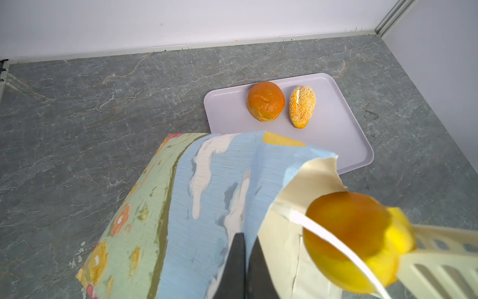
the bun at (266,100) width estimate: 8.7 cm
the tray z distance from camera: 43.6 cm
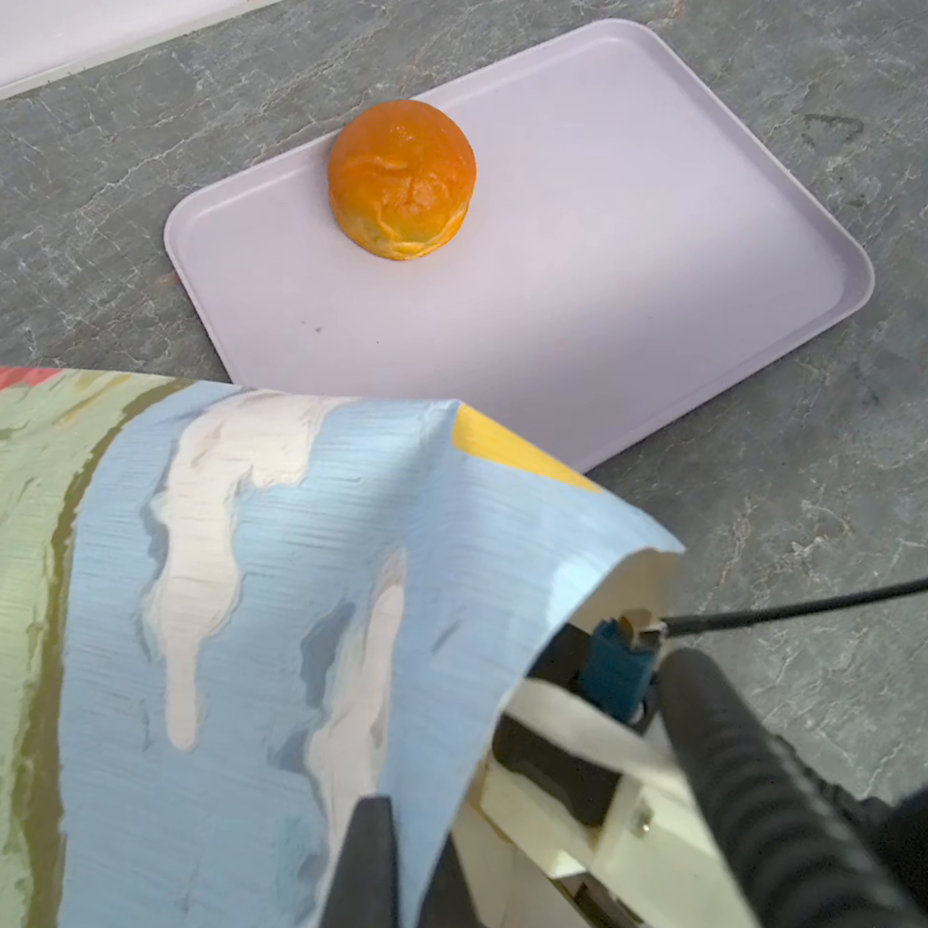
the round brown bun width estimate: 8.8 cm
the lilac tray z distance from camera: 40.3 cm
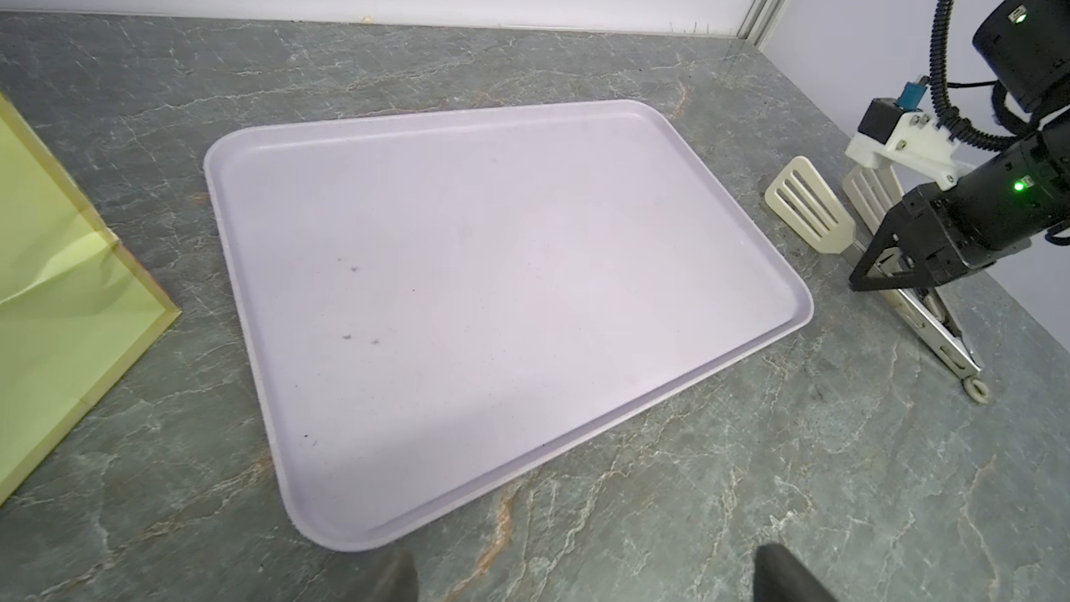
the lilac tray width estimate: 38.3 cm
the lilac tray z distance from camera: 30.2 cm
